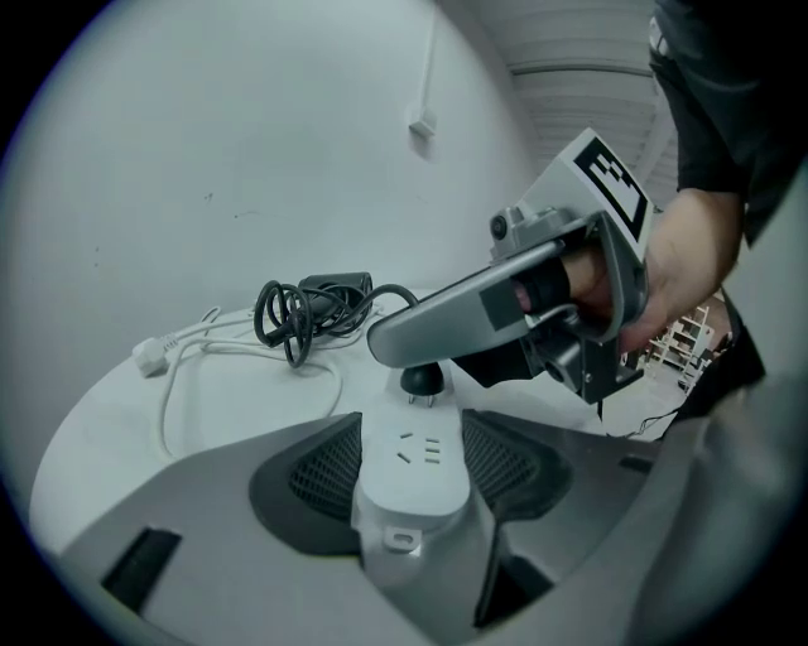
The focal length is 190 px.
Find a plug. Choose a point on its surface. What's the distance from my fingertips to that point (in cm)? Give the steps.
Where the fingertips would meet: pixel (419, 409), depth: about 11.0 cm
Plug: pixel (422, 376), depth: about 11.4 cm
Ahead = object depth - fingertip depth = 11.4 - 11.0 = 0.4 cm
Right of the fingertips: about 0.2 cm
Down from the fingertips: about -2.0 cm
Straight-line distance = sqrt(ahead^2 + right^2 + down^2) = sqrt(0.4^2 + 0.2^2 + (-2.0)^2) = 2.0 cm
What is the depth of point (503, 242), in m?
0.133
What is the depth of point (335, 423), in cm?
6.3
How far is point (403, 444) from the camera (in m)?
0.093
